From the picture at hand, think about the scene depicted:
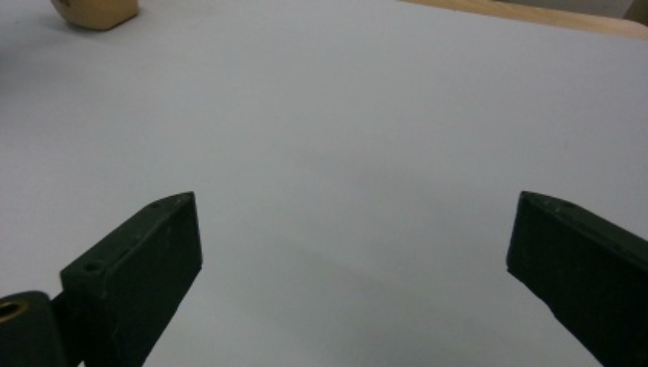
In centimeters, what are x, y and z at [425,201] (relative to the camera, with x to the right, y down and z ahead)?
(5.8, 1.0, 18.8)

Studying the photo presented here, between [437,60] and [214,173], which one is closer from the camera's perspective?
[214,173]

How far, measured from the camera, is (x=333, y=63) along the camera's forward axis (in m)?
0.285

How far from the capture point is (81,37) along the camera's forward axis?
0.332m

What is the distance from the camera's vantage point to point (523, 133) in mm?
221

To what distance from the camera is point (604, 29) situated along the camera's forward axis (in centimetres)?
34.7

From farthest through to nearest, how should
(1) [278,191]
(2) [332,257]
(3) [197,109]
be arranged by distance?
(3) [197,109] → (1) [278,191] → (2) [332,257]

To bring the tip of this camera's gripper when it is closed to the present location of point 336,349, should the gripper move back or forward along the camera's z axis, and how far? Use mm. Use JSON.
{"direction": "forward", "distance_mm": 27}

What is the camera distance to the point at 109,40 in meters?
0.325

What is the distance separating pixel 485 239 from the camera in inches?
6.73

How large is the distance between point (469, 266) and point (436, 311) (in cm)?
3.0

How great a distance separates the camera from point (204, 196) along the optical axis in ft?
0.640

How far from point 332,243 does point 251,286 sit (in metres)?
0.045

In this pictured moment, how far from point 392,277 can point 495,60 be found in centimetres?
22.4

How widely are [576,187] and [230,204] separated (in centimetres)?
20.1

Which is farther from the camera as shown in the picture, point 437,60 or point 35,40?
point 35,40

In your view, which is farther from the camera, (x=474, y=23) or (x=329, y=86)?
(x=474, y=23)

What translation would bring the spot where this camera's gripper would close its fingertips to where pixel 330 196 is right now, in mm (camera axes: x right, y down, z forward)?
(-4, 1, 80)

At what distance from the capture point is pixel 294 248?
0.171 m

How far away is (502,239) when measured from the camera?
0.171 m

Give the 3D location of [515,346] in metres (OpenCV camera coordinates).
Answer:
(0.080, 0.068, 0.138)

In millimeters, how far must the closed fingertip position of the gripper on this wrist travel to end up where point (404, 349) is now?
73

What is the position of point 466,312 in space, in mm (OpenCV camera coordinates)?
(64, 58, 147)

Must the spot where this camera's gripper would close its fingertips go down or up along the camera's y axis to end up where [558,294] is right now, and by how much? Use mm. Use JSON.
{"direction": "down", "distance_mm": 19}

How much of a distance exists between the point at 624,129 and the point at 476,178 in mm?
117

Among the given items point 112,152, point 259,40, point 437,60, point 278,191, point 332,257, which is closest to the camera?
point 332,257

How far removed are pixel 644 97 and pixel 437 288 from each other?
0.756 ft
